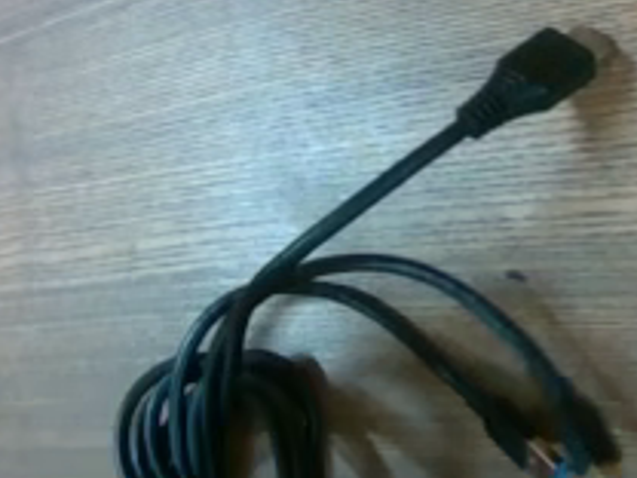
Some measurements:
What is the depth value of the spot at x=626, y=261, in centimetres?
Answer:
28.0
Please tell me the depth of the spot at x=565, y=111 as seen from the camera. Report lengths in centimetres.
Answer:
29.6
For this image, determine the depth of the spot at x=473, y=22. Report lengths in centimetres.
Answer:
31.8
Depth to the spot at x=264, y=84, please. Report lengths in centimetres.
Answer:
36.9
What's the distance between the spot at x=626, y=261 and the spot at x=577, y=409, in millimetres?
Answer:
46
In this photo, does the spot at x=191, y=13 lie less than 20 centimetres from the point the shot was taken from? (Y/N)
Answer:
N.
